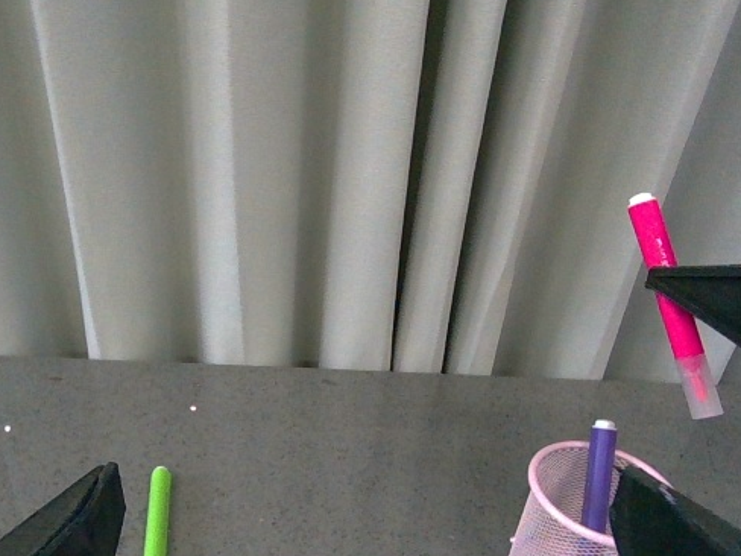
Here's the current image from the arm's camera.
Distance of the pink cup from the lens, in cm? Roughly is fine. Format: JSON
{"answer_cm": 35}
I'm aiming for the pink cup: left or right from here? Format: JSON
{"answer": "right"}
The distance from the gripper fingertips to the purple pen at (x=600, y=473) is what, in cm? Roughly is fine. Format: JSON
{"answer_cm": 34}
In the wrist camera, up or down from the end effector centerline, how far is the pink cup, in cm? Roughly is fine. Format: JSON Positive means up.
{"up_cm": -20}
Along the hand's own axes, what displacement gets it to the lime-green marker, in cm? Roughly is fine. Format: JSON Use signs: + is right and up and forward.
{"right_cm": -12, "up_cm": -25, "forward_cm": 23}
How far from the camera would you say the pink pen at (x=670, y=307) is, in cm? Roughly is fine. Format: JSON
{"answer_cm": 30}
